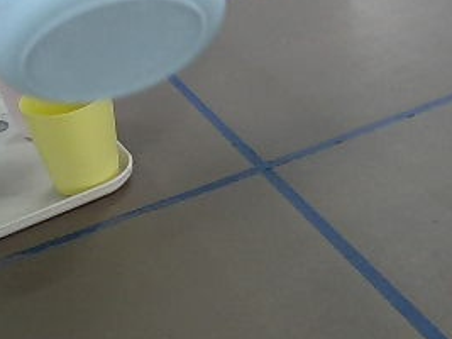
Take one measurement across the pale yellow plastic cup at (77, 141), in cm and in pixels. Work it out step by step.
Physical size ≈ 6.4 cm
Opposite edges: (37, 146), (116, 138)
Size in pixels = √((116 - 37)² + (146 - 138)²) = 79 px
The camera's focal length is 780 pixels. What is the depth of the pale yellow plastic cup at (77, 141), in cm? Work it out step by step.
Distance = focal length · physical size / size in pixels = 780 · 6.4 / 79 = 63.2 cm
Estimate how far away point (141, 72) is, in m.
0.277
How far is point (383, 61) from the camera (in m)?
0.762
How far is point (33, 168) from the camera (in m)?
0.706
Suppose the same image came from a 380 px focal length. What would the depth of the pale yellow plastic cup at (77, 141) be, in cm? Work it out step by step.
Distance = focal length · physical size / size in pixels = 380 · 6.4 / 79 = 30.8 cm
